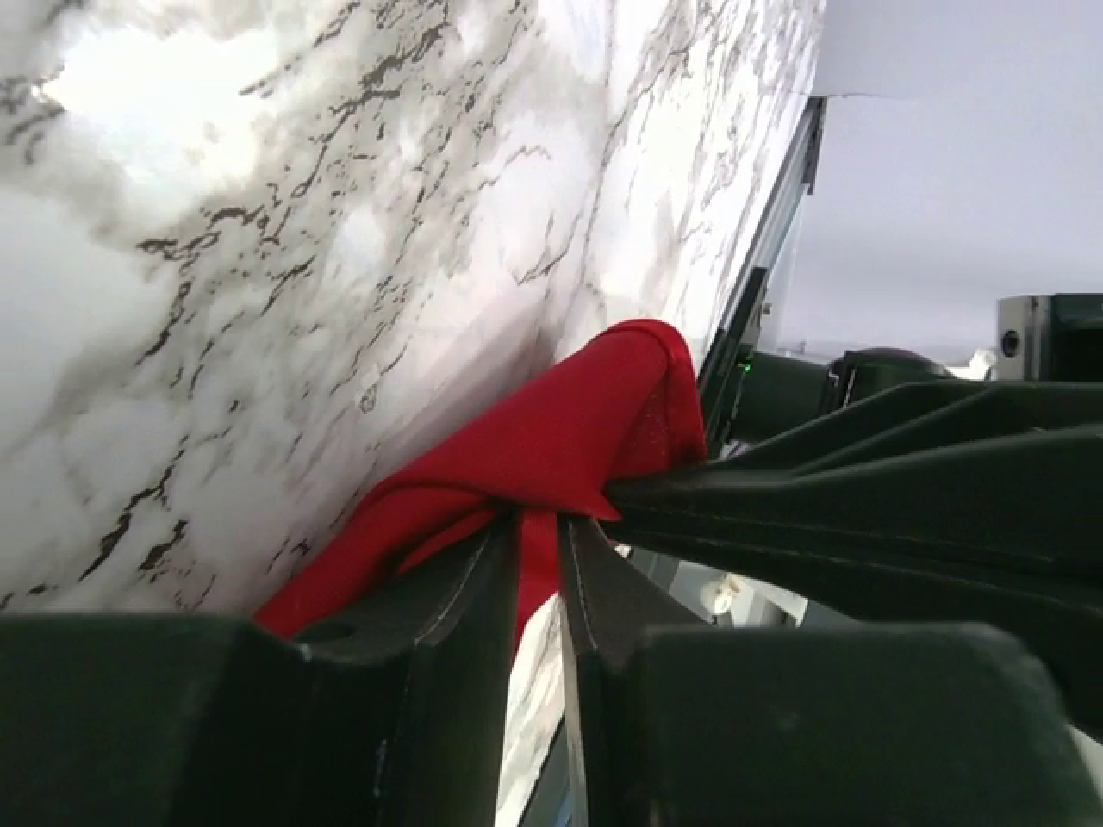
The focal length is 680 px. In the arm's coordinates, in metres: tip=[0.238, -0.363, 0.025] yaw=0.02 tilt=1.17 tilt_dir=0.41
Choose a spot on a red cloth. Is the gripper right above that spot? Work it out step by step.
Red cloth: at (614, 412)
Going straight down, the gripper lands at: (527, 506)
Gap right in the image: about 0.007 m
Gap up in the image: about 0.024 m
Image right, in the arm's axes = (cos(yaw), sin(yaw)) = (cos(0.02), sin(0.02)) = (1.000, 0.020)
Image up, in the arm's axes = (-sin(yaw), cos(yaw)) = (-0.020, 1.000)
Move = gap right * image right + gap up * image up = 0.007 * (1.000, 0.020) + 0.024 * (-0.020, 1.000) = (0.007, 0.024) m
Goal = tip + move = (0.238, -0.363) + (0.007, 0.024) = (0.245, -0.339) m
Length of the move = sqrt(0.007^2 + 0.024^2) = 0.025 m
Lined up (within 0.02 m)? 0.025 >= 0.02, so no
